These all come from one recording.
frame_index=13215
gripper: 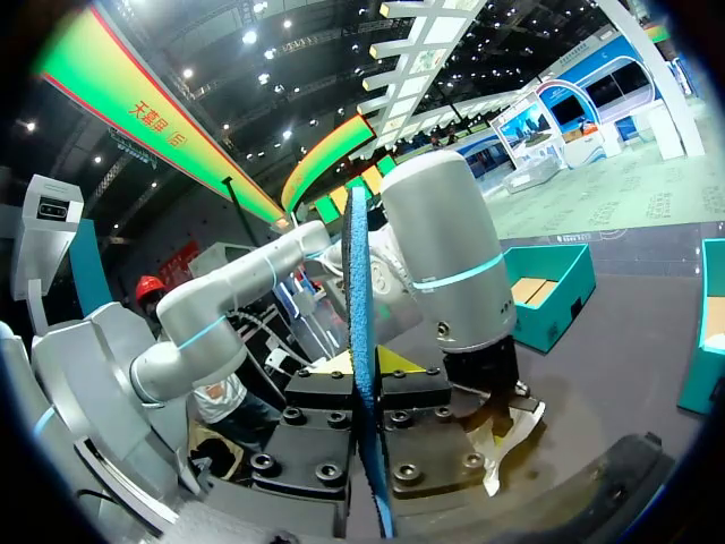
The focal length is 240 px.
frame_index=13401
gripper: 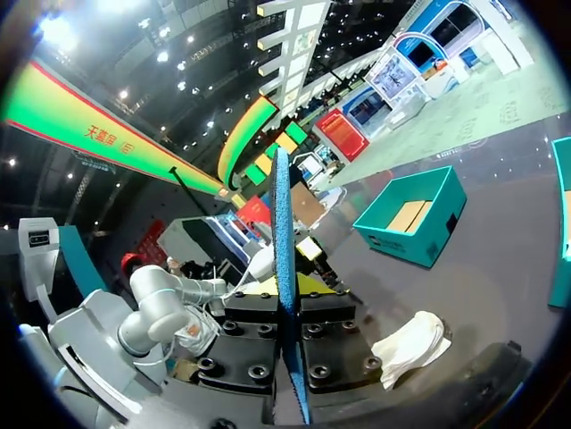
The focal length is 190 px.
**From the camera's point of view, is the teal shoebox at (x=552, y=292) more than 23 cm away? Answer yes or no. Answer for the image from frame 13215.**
Yes

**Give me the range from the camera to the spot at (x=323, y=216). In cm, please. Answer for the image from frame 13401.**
496.6 cm

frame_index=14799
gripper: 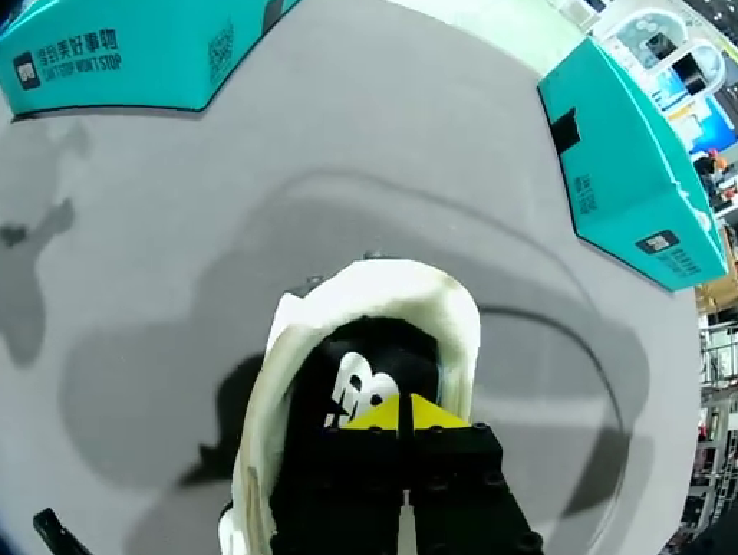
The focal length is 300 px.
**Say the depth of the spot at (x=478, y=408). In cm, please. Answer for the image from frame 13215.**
19.4 cm

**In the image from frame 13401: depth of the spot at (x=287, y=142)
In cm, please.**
788.4 cm

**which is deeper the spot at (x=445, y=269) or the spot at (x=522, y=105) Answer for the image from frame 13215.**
The spot at (x=522, y=105)

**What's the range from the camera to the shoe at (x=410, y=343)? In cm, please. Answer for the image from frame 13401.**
22.5 cm

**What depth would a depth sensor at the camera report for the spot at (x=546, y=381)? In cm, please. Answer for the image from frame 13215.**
36.4 cm

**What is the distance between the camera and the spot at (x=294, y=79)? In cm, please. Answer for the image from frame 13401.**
707.4 cm

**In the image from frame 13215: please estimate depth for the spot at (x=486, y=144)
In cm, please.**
696.5 cm

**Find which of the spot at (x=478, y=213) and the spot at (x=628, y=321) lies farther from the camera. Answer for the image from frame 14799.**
The spot at (x=628, y=321)

